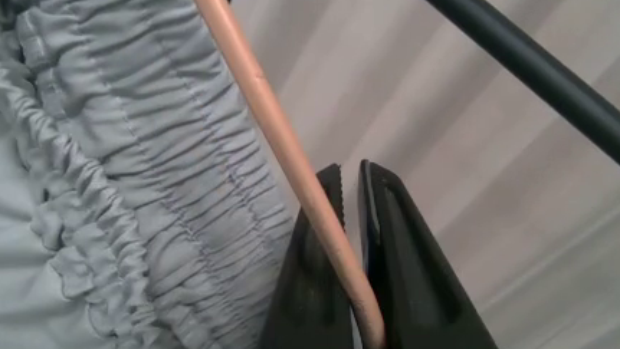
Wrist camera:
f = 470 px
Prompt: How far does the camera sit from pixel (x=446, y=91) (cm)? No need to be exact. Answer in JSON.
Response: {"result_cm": 94}

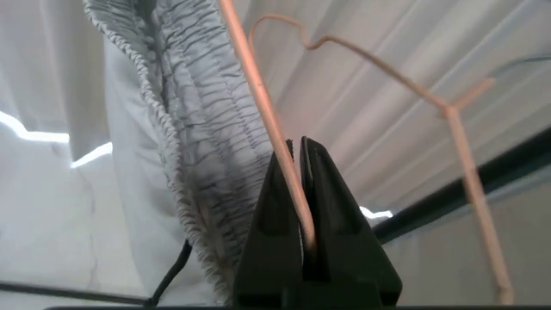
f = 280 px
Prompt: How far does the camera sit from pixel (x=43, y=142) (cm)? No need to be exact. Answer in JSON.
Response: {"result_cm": 100}

